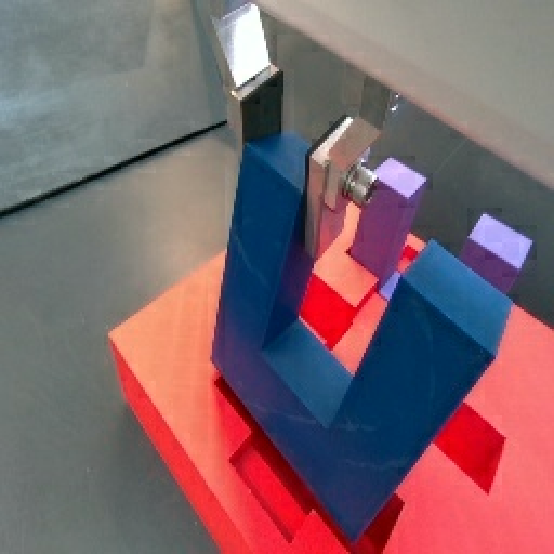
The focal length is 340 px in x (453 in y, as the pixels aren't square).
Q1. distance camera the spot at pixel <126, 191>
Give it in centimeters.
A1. 38.1 centimeters

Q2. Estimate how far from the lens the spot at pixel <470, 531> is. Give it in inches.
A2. 6.3 inches

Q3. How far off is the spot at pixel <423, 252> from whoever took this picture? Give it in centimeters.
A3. 11.8 centimeters

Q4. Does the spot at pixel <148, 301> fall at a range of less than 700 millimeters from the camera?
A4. yes

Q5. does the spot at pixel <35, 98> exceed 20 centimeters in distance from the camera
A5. yes

